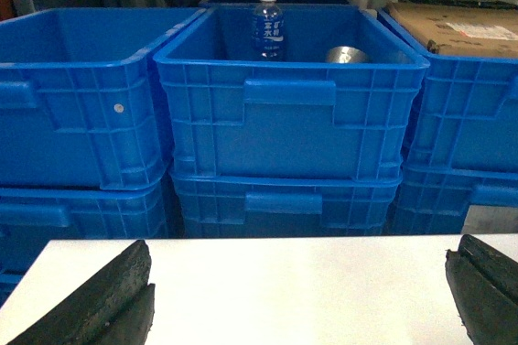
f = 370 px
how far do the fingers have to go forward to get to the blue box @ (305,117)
About 333 millimetres, forward only.

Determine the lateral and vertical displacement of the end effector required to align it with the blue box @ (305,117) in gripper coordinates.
Move the gripper 32 millimetres right and 111 millimetres down.

